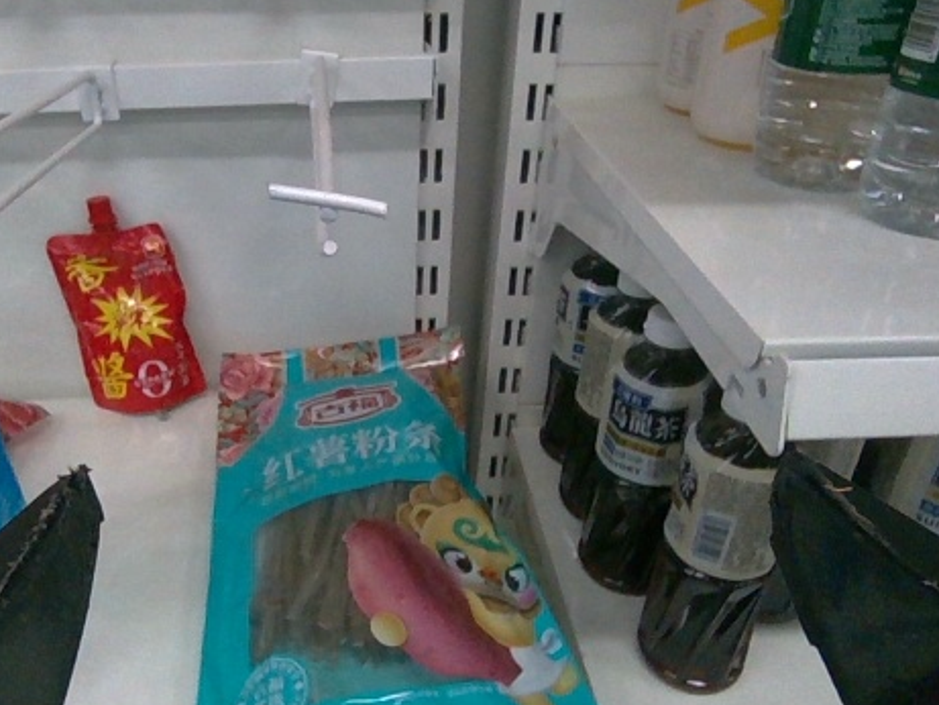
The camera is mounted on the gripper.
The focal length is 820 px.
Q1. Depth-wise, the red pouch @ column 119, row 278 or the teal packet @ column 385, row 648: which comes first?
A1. The teal packet

